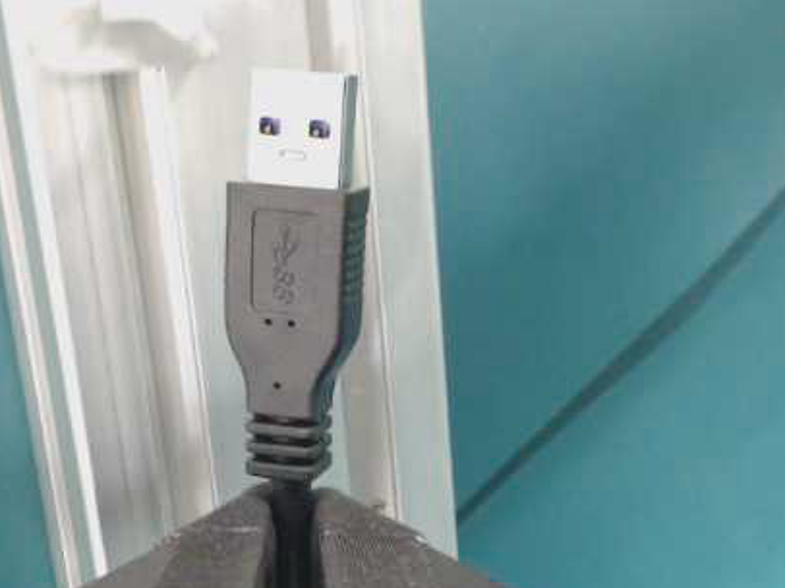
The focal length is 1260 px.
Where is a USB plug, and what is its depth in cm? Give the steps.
Position in the image: (300, 111)
Opposite edges: (296, 184), (304, 72)
Apparent span = √((304 - 296)² + (184 - 72)²) = 112 px
True span ≈ 1.2 cm
Depth = focal length · true span / apparent span = 1260 · 1.2 / 112 = 13.5 cm
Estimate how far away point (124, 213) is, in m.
0.167
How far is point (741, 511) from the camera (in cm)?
26.7
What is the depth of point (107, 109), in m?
0.162
